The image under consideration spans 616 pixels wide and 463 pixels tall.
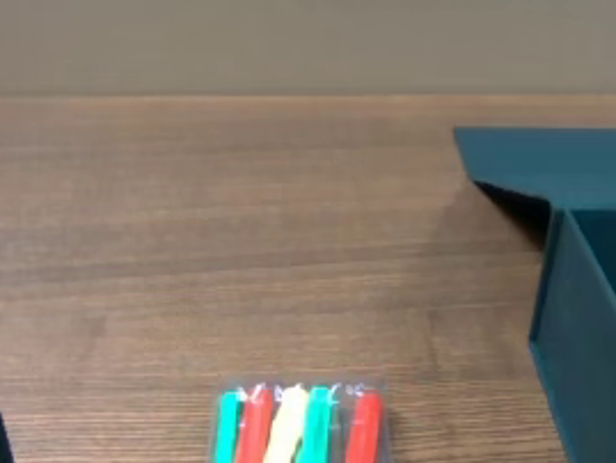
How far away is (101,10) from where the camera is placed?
573 millimetres

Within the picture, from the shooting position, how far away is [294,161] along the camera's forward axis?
0.516 m

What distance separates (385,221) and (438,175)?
6.9 centimetres

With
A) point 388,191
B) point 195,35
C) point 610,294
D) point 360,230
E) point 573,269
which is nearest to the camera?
point 610,294

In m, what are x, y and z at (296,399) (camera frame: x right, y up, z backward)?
(-0.004, -0.069, -0.314)

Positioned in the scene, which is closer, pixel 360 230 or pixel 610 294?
pixel 610 294

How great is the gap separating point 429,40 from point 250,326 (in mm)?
322

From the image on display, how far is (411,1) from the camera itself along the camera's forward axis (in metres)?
0.574

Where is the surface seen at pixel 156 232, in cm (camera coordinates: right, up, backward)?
(-8.7, 0.0, -44.4)

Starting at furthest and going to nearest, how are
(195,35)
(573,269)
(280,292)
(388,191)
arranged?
(195,35) > (388,191) > (280,292) > (573,269)

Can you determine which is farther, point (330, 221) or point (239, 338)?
point (330, 221)

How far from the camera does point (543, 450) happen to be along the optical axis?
30.9cm

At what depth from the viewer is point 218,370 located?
351 millimetres

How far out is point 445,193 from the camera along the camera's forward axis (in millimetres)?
480

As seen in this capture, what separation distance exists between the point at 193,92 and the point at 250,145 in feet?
0.357

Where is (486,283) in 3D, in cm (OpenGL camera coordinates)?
(9.8, -2.8, -40.2)

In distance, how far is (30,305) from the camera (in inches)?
15.37

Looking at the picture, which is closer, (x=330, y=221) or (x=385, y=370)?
(x=385, y=370)

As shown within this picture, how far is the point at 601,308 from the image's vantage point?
0.277 m

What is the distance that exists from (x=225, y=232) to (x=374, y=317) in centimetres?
11.2

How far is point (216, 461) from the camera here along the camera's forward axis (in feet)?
0.977

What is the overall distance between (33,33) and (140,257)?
25.9 centimetres

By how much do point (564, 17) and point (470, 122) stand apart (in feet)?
0.405
